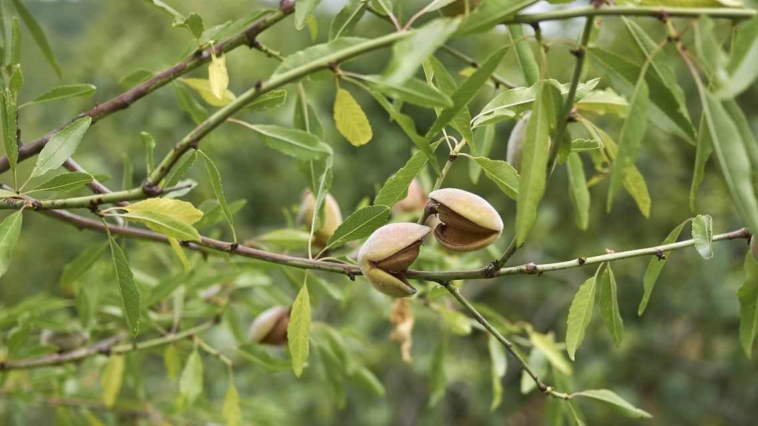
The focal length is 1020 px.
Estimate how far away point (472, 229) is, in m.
0.477
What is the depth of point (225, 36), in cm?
52.6
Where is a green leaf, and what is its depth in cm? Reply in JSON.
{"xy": [537, 159], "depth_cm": 39.1}
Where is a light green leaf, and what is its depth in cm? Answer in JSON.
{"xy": [752, 304], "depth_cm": 50.8}
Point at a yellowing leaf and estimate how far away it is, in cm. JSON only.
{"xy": [351, 119], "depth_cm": 48.4}
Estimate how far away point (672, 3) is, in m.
0.382
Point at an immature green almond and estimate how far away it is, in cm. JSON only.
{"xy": [464, 220], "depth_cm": 47.5}
